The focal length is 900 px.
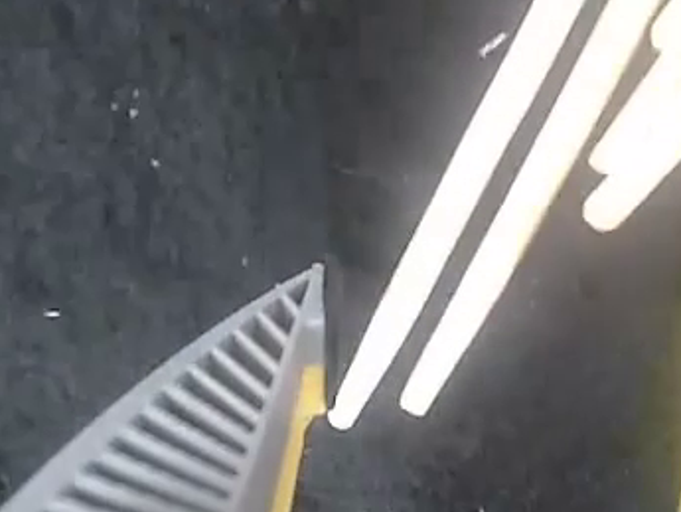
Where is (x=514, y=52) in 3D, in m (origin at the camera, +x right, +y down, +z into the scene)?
(0.023, -0.027, 0.115)

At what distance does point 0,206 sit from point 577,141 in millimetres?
81

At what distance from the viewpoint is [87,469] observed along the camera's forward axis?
9.3 centimetres

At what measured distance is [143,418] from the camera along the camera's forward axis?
0.10 m

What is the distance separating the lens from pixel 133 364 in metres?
0.14

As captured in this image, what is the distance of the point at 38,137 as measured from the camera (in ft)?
0.42

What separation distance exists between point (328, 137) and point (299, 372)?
32 mm

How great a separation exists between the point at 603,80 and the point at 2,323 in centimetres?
9.2

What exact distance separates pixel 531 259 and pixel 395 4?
0.132ft

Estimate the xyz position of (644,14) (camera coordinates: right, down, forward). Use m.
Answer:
(0.039, -0.031, 0.111)

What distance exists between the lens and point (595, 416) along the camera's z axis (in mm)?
133

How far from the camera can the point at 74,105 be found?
0.412 ft

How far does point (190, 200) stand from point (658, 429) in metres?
0.08

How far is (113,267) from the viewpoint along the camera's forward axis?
0.436 feet

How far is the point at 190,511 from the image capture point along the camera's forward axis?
89 mm

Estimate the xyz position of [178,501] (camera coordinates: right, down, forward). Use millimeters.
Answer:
(-15, 23, 90)

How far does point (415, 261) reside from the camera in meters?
0.13
